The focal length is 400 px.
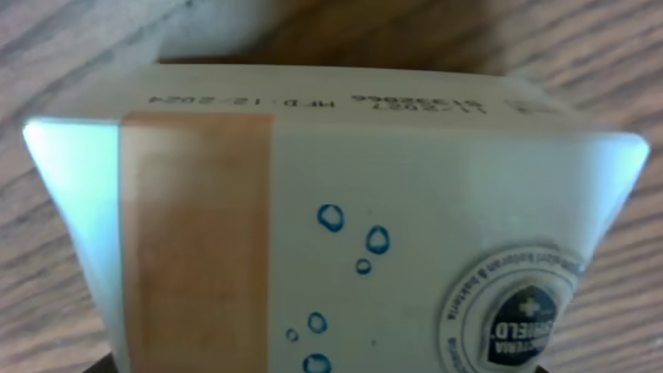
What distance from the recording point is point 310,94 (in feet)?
0.208

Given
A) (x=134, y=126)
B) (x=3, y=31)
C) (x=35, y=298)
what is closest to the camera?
(x=134, y=126)

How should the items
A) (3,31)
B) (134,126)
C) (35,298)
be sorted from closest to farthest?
1. (134,126)
2. (3,31)
3. (35,298)

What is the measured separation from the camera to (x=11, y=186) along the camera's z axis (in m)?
0.090

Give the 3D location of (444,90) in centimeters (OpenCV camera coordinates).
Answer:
(2.0, -1.7, 7.0)

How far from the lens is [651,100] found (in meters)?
0.091

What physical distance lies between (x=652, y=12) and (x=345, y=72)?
6.3 cm

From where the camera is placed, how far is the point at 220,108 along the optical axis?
0.053 metres

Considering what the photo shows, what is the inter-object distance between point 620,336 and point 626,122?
0.228ft

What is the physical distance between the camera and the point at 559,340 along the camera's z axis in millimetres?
122

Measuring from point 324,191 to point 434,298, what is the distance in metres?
0.022

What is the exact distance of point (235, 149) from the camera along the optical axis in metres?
0.051

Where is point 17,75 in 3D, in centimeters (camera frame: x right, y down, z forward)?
(-6.5, -2.3, 7.9)

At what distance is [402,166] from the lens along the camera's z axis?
5.2 cm

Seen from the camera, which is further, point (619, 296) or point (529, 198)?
point (619, 296)

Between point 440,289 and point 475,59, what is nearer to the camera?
point 440,289

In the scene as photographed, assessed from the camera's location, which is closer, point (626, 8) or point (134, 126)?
point (134, 126)

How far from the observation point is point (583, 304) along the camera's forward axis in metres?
0.116

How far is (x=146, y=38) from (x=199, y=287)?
0.172 ft

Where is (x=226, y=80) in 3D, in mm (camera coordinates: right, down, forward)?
(-18, -19, 69)

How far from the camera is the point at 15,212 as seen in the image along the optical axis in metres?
0.093

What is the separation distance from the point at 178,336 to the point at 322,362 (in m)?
0.022

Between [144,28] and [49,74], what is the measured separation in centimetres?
2.3
